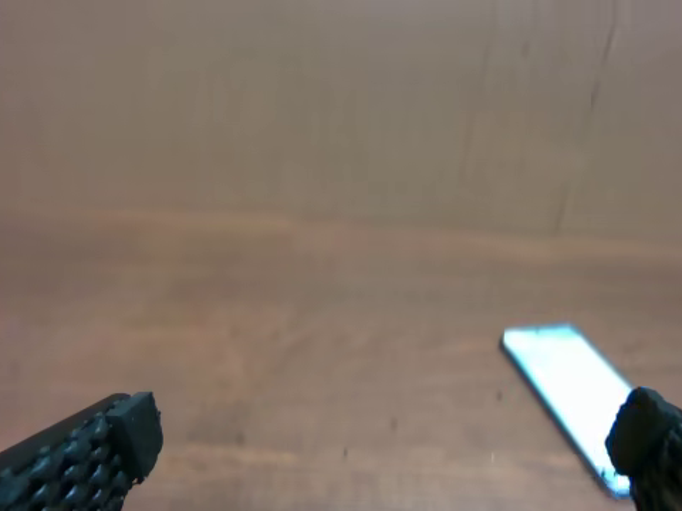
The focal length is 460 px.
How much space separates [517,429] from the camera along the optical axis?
1.045 feet

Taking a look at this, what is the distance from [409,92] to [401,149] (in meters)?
0.070

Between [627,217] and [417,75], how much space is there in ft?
1.176

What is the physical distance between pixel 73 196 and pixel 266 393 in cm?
45.9

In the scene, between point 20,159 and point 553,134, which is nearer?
point 553,134

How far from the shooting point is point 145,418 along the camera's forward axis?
3.62 inches

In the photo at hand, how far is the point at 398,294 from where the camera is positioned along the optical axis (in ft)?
1.545

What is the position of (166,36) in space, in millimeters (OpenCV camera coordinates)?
(-201, -255, 546)

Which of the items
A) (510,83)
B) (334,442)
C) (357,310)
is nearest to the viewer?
(334,442)

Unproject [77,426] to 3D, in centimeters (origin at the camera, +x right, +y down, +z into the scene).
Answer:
(-4.0, 2.6, 7.3)

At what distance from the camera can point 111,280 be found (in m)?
0.468

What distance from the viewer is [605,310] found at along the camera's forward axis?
1.514ft

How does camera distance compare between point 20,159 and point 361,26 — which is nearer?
point 361,26

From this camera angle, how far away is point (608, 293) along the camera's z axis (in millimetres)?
494

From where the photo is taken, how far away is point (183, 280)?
47.4cm

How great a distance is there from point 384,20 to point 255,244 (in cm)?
30.1

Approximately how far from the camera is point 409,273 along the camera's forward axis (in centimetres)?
51.2

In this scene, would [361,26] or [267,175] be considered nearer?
[361,26]

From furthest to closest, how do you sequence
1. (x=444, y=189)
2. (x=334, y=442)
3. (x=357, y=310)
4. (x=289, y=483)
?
1. (x=444, y=189)
2. (x=357, y=310)
3. (x=334, y=442)
4. (x=289, y=483)

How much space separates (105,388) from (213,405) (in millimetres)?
81

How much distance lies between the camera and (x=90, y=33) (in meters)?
0.548

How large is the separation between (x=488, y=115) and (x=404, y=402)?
1.289ft

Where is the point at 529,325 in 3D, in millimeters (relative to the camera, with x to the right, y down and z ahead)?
(181, 68, 432)
